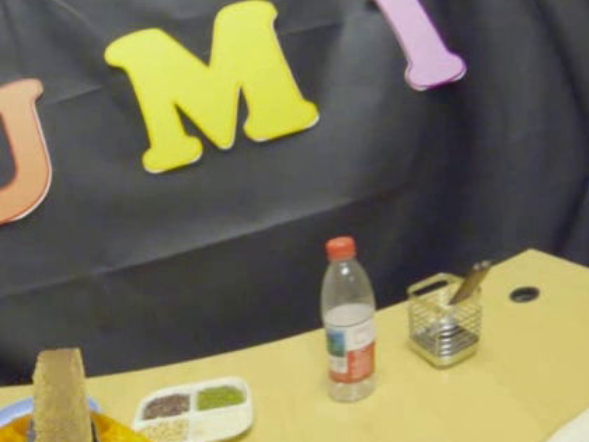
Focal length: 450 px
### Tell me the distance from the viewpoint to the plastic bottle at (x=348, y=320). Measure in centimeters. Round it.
51

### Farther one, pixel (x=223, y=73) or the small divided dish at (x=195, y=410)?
pixel (x=223, y=73)

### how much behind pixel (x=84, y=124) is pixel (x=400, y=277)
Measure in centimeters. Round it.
19

